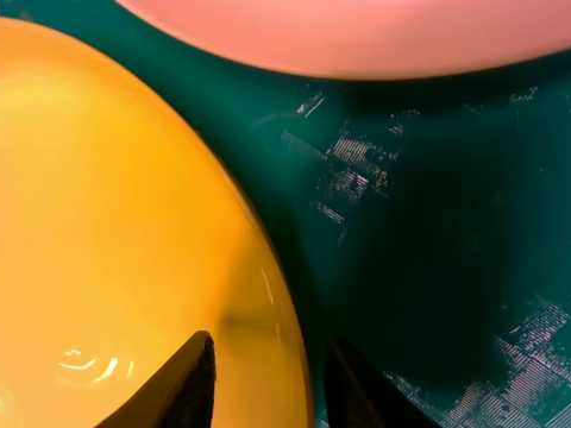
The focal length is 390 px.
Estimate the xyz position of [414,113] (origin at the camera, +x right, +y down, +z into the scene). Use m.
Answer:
(0.029, -0.023, 0.089)

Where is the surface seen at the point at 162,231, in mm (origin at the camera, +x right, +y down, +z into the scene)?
(-36, 5, 112)

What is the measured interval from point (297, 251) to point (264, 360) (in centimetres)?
3.3

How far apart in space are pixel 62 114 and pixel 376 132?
0.096 m

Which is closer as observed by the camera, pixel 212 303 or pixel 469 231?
pixel 469 231

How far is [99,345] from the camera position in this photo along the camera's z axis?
128mm

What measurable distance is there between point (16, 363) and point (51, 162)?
0.083 m

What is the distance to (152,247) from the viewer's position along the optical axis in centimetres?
11.4

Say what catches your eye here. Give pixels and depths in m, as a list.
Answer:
- teal tray [462, 238]: 0.090 m
- yellow plate [69, 214]: 0.123 m

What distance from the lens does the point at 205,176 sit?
0.343 feet

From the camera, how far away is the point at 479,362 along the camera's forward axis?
0.094m

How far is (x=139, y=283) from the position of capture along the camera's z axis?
118 millimetres

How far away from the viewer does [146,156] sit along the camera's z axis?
0.110 meters

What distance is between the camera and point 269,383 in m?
0.108

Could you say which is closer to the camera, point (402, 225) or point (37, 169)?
point (402, 225)

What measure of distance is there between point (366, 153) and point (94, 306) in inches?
3.94

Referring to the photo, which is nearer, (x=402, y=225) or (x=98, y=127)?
(x=402, y=225)

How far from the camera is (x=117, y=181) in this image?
0.377 ft
